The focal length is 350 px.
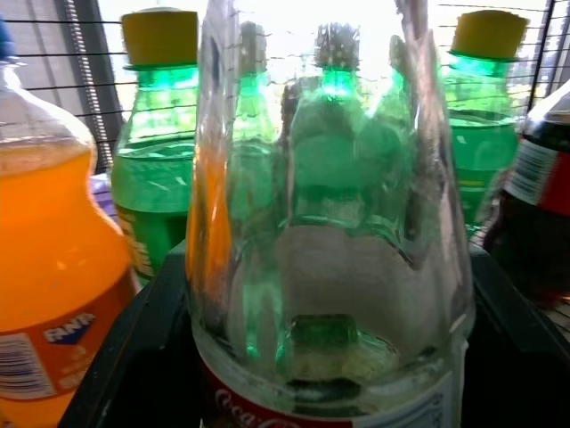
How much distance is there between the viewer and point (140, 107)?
0.413 ft

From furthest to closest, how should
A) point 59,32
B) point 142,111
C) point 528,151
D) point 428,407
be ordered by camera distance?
1. point 59,32
2. point 528,151
3. point 142,111
4. point 428,407

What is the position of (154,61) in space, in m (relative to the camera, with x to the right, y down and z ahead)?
(-0.045, -0.052, 0.118)

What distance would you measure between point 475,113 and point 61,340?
0.198 m

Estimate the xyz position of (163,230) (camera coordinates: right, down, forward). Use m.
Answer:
(-0.045, 0.006, 0.127)

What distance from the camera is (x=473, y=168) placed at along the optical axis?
0.549ft

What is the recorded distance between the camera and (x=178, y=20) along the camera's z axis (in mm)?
116

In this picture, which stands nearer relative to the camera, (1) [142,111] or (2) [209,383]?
(2) [209,383]

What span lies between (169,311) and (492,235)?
8.71 inches

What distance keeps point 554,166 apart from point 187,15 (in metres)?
0.188

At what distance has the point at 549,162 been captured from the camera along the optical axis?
0.182 metres

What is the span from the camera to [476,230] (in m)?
0.184

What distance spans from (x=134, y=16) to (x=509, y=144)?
0.172 meters

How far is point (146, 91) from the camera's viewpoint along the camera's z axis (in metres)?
0.124

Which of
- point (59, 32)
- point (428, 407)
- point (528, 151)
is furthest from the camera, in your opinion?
point (59, 32)

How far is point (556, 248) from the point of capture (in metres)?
0.193

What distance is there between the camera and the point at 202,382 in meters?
0.062

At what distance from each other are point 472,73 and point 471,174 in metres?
0.046

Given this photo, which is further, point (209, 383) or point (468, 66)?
point (468, 66)

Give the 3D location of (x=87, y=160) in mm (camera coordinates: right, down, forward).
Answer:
(-76, -21, 133)

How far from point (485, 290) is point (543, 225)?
0.528ft

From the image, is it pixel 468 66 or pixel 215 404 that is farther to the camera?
pixel 468 66

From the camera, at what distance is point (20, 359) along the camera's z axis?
121 millimetres
